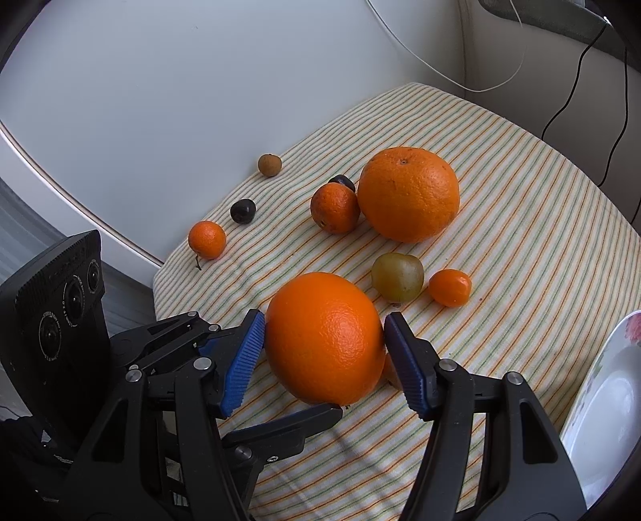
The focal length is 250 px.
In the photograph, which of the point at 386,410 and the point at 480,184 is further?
the point at 480,184

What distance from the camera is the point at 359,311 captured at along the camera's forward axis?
0.362 feet

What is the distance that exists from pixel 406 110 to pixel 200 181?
25.8 centimetres

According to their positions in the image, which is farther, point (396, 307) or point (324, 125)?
point (324, 125)

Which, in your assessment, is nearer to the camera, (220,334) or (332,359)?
(332,359)

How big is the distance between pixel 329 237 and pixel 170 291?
18.3 cm

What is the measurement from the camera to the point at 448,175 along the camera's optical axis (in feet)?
0.447

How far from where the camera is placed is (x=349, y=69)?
0.796 ft

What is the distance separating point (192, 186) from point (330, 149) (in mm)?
162

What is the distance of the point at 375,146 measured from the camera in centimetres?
23.5

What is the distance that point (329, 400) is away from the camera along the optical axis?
0.100 m

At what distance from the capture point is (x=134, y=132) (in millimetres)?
166

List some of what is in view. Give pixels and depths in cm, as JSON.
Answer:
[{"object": "striped cotton tablecloth", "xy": [533, 225], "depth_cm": 14.1}]

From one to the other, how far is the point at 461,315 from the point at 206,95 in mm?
288

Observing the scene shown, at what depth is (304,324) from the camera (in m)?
0.104

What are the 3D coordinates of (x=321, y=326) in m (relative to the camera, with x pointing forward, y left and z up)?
(0.103, 0.000, -0.032)

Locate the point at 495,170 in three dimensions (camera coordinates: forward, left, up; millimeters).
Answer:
(173, -156, 74)

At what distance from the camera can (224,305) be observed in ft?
0.639
